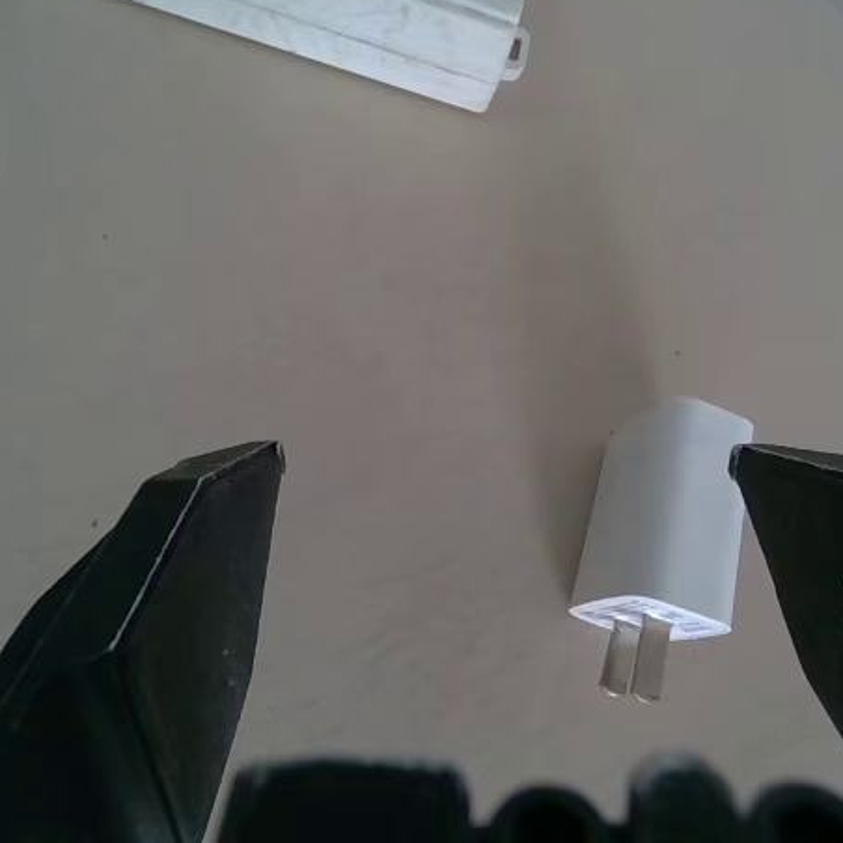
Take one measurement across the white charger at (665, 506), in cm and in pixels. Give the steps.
Actual size: about 7.4 cm
Edges: (638, 698), (681, 399)
Size in pixels = sqrt((681 - 638)^2 + (698 - 399)^2) = 302 px
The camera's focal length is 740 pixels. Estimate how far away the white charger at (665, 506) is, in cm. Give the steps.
Depth = focal length * actual size / size in pixels = 740 * 7.4 / 302 = 18.1 cm
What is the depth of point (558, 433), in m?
0.197
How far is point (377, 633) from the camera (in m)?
0.166
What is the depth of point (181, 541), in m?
0.068
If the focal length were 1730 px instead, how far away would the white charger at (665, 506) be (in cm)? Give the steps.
Depth = focal length * actual size / size in pixels = 1730 * 7.4 / 302 = 42.4 cm
